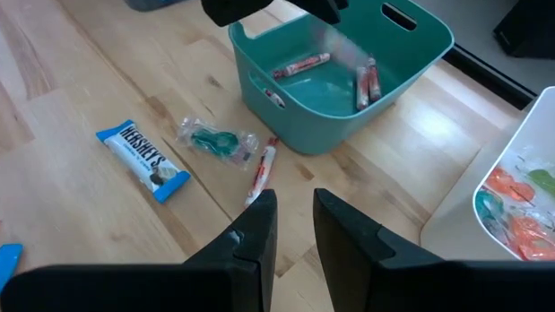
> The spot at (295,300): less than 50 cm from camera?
Yes.
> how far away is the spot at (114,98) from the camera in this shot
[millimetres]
Around 296 mm.
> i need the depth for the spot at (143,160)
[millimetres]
The spot at (143,160) sits about 253 mm away.
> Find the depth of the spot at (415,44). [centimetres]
Depth: 32.2 cm.
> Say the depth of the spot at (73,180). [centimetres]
24.6 cm from the camera.
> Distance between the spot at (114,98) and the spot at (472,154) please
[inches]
About 15.1 in apart.
